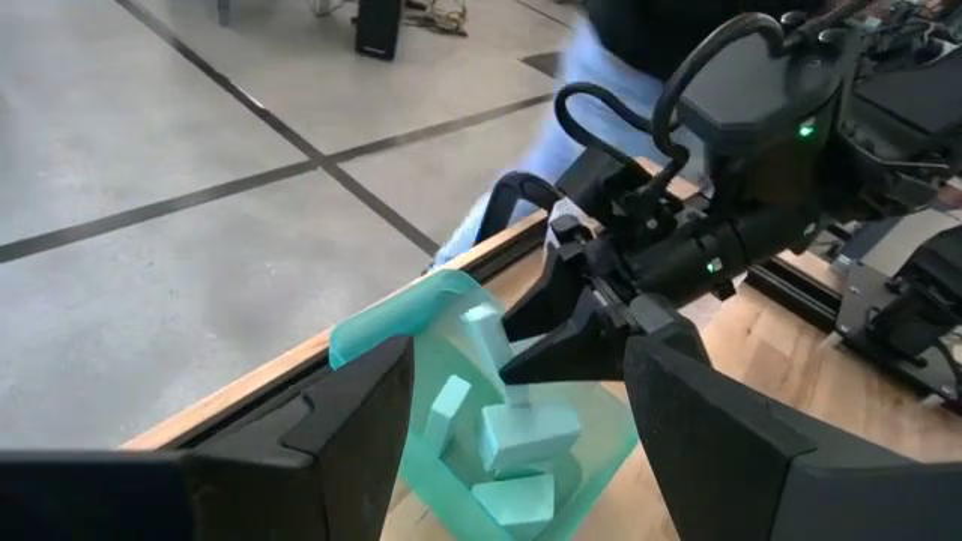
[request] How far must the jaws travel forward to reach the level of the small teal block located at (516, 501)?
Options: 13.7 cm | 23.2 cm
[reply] 13.7 cm
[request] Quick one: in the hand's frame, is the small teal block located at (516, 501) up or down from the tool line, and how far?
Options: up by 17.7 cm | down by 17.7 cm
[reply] down by 17.7 cm
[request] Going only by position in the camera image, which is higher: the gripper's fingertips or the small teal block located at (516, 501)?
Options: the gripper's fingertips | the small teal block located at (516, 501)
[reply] the gripper's fingertips
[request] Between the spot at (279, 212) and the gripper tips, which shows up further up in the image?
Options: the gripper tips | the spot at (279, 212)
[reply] the spot at (279, 212)
